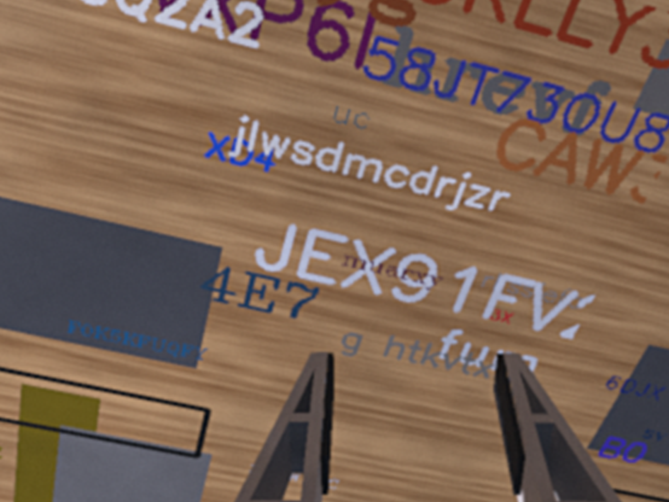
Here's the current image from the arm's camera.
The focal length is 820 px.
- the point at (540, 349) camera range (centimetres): 38.0
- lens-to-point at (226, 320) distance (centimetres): 37.7
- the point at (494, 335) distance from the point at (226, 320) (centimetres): 12.3
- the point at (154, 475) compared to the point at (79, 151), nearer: point at (79, 151)
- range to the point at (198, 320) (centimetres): 37.8
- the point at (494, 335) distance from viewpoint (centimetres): 37.7
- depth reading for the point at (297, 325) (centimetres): 37.7
